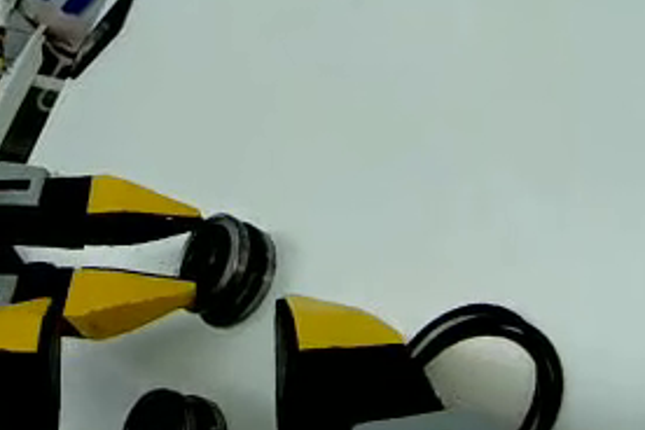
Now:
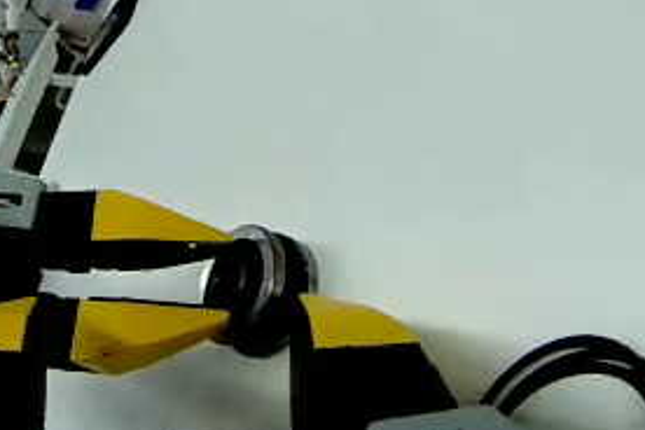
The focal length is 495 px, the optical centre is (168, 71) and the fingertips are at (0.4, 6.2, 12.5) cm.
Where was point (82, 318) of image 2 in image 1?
[75, 286]
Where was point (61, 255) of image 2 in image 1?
[60, 229]
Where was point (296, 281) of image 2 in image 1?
[258, 263]
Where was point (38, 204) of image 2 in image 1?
[43, 187]
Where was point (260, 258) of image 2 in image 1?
[229, 241]
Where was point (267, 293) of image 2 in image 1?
[232, 270]
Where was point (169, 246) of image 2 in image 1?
[151, 219]
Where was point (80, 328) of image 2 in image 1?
[73, 294]
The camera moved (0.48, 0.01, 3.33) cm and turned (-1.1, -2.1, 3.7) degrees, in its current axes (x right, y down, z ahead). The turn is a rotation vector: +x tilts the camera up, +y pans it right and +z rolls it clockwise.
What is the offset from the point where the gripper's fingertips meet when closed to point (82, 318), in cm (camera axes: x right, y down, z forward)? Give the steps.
Same point in image 1: (75, 286)
Lens distortion: too large to triangulate
Estimated depth: about 13.4 cm
Right of the camera: about -2.6 cm
Down from the camera: about 7.4 cm
From the fingertips = (right, down, depth) - fingertips = (-2.6, 7.4, 13.4) - (0.4, 6.2, 12.5) = (-3.0, 1.2, 0.9) cm
Between the fingers? maybe
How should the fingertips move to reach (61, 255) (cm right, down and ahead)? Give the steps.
Same point in image 1: (60, 229)
Lens distortion: significant, but it mostly cancels in the depth
With the camera's turn undone = (60, 229) rotated by (1.1, 2.1, -3.7) degrees = (89, 224)
Disparity in y = 224 - 255 = -31 px
Pixels from centre = 224 - 71 = 153 px
Depth = (focal length * move down - pixels from centre * move ahead) / disparity = (495 * 0.01 - 153 * 3.33) / (-31) = (4.95 - 509.49) / (-31) = -504.54 / (-31) = 16.3 cm
Right of the camera: about -3.7 cm
Down from the camera: about 6.5 cm
From the fingertips = (right, down, depth) - fingertips = (-3.7, 6.5, 16.3) - (0.4, 6.2, 12.5) = (-4.1, 0.3, 3.8) cm
Between the fingers? no
